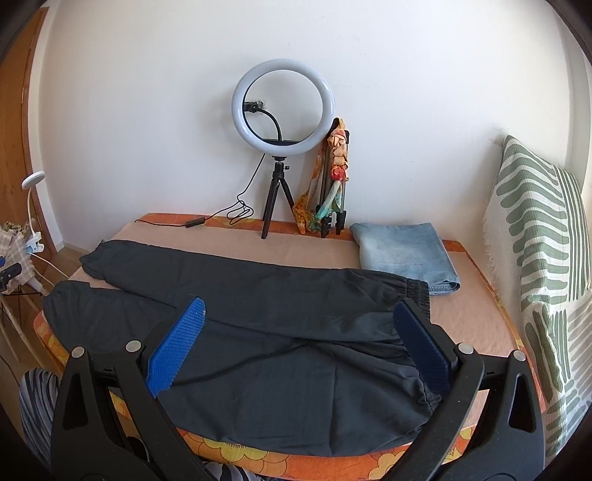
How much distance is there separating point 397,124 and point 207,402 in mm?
721

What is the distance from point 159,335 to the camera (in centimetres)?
7.0

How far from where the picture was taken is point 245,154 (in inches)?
24.06

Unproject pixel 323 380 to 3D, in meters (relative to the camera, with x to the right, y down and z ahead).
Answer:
(0.036, 0.203, 0.271)

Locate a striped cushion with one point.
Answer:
(537, 241)

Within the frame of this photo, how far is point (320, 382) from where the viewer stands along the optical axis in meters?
0.269

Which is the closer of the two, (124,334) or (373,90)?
(124,334)

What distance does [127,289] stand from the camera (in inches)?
15.62

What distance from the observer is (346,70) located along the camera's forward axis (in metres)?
0.465

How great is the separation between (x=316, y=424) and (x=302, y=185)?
579mm

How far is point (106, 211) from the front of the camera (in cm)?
77.1

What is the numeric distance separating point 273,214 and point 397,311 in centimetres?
63.3

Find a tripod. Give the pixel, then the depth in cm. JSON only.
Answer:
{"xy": [283, 111], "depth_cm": 54.6}

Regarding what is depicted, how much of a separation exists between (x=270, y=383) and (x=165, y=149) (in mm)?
705

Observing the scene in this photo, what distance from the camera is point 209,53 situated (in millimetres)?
431

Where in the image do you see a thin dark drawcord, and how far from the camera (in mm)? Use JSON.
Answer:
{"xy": [255, 358], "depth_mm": 300}

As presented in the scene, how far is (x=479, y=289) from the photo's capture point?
1.429ft

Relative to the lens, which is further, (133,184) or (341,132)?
(133,184)

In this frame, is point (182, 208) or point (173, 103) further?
point (182, 208)

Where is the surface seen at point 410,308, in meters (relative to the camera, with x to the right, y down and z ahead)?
(0.052, 0.034, 0.092)
